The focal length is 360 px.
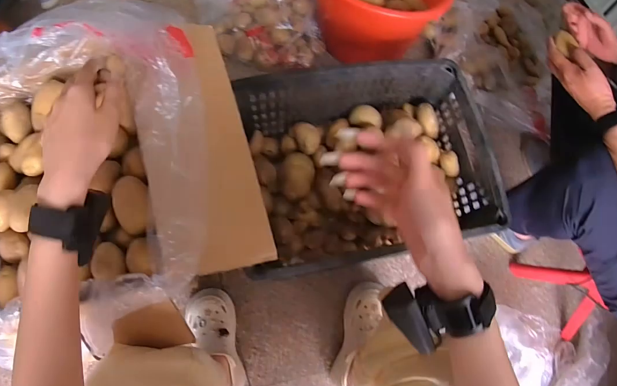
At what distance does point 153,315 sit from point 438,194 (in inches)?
12.87

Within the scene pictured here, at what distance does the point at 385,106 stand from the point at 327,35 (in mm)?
260

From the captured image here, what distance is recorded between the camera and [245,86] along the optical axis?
60.7 centimetres

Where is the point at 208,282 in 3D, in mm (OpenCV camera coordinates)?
(-225, 203, 770)

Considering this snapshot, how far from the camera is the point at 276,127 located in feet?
2.517

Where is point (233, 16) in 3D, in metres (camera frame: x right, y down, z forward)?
(-0.176, -0.497, 0.894)

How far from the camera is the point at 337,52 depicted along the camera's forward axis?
947 millimetres

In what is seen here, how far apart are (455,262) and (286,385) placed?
619 mm

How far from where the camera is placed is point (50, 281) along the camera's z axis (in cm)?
20.5

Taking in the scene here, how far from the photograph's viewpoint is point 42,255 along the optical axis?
0.674 feet

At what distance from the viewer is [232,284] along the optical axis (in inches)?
30.59

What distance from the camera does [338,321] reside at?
78.7 centimetres

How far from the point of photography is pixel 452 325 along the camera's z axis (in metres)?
0.265

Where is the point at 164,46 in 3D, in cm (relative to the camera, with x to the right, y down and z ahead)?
(-16.5, -19.0, 39.3)

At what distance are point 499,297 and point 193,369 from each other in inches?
31.11

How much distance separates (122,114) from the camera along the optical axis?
1.323ft
